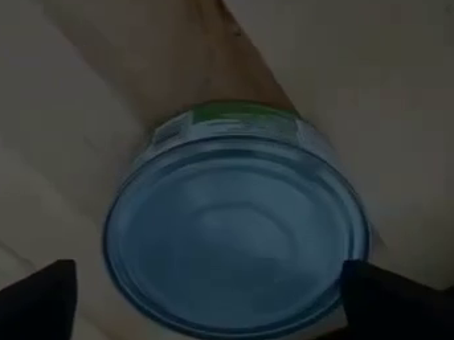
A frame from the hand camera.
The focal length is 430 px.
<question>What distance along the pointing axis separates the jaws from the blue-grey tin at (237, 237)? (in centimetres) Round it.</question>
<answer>2 centimetres</answer>
